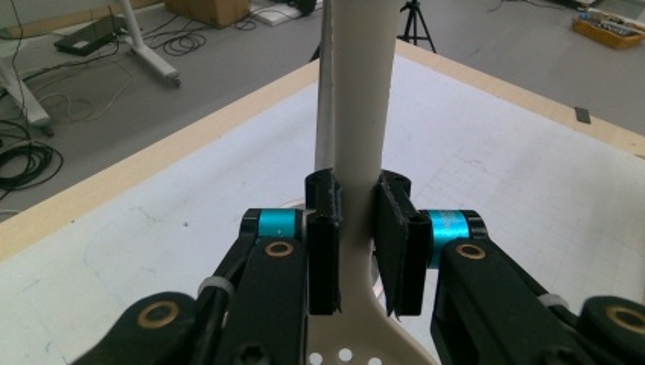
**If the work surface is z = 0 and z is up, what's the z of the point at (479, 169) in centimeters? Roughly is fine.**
0 centimeters

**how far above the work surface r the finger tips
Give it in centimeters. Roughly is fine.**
22 centimeters

